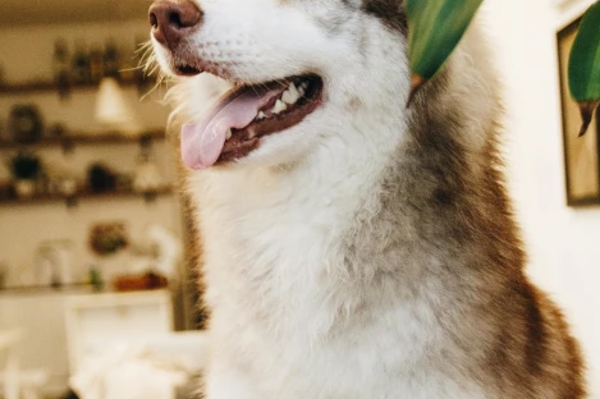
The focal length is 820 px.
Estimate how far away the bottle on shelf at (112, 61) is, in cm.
752.3
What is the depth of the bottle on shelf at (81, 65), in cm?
751.6
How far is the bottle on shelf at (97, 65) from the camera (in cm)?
744.9
